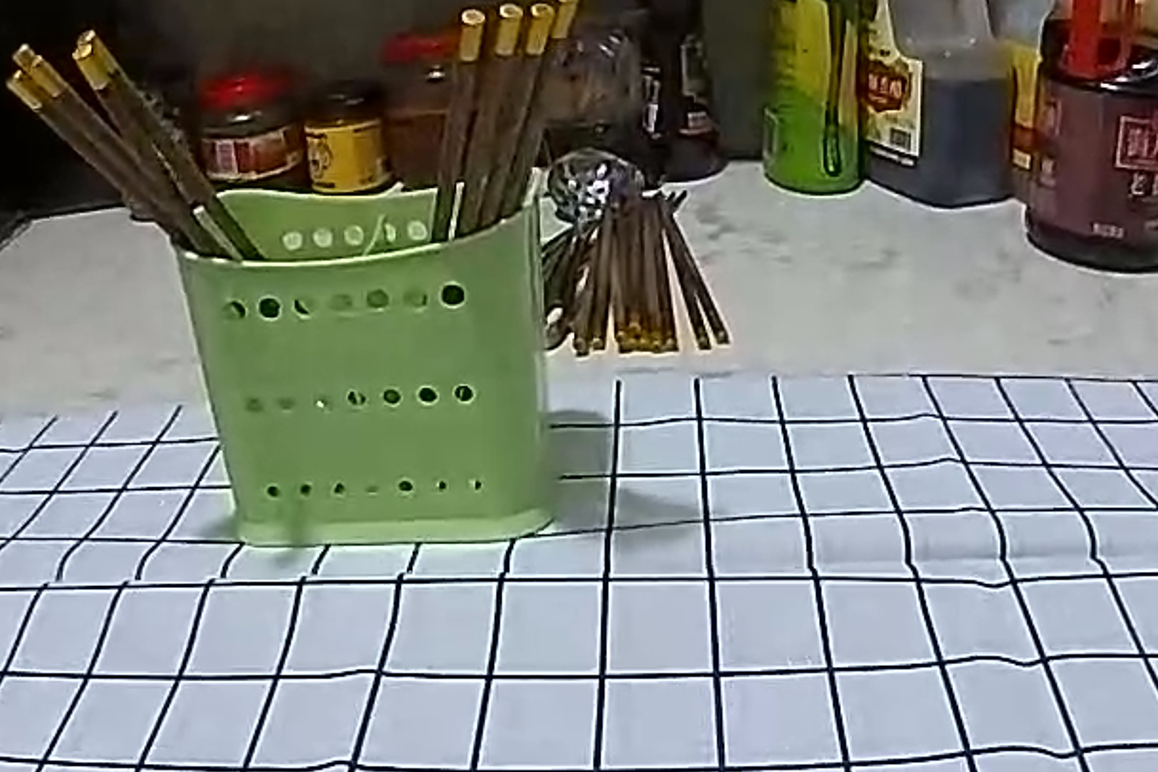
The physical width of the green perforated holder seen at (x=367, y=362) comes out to 13.6 centimeters.
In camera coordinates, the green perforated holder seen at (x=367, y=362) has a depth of 43.8 centimeters.
